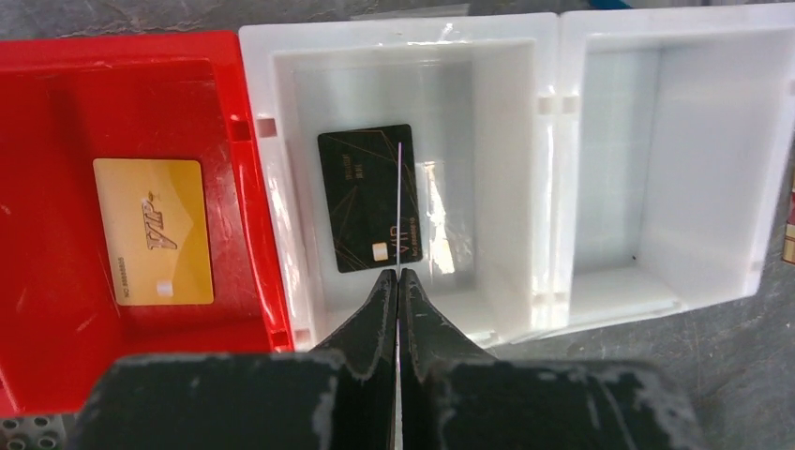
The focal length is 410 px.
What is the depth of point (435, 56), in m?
0.215
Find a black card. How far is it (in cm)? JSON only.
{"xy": [357, 150], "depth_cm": 22.9}
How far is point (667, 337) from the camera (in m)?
0.316
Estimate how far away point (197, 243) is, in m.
0.230
